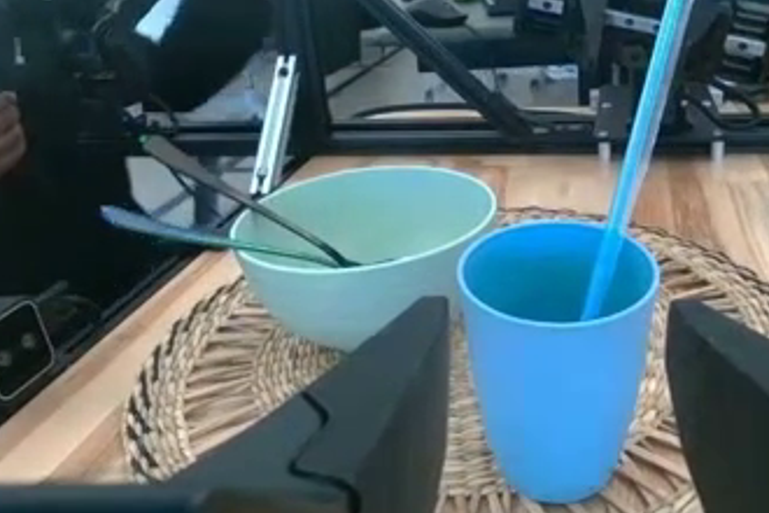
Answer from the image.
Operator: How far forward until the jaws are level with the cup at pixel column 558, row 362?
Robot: 139 mm.
